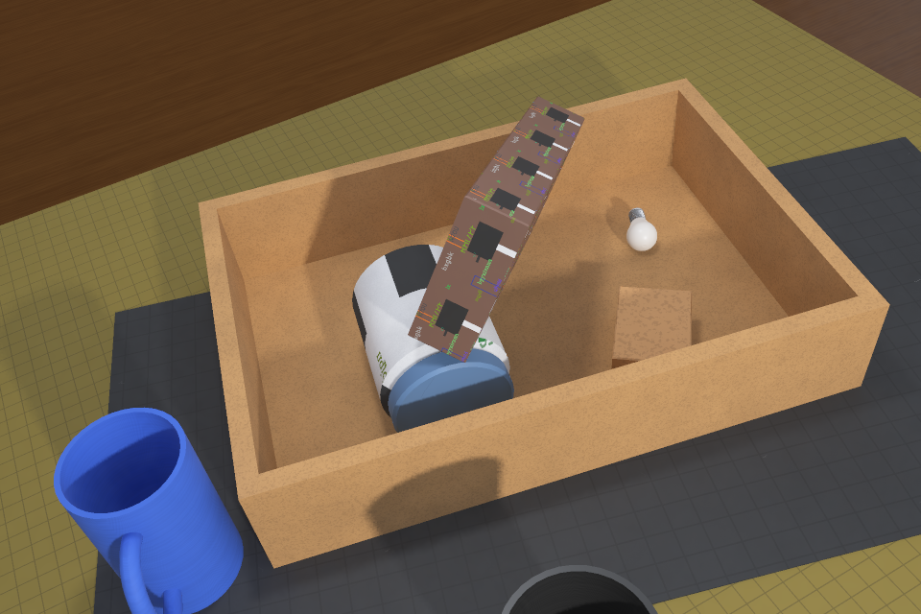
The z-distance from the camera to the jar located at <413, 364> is 520 mm.
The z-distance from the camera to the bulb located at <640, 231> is 656 mm.
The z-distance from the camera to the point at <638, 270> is 658 mm.
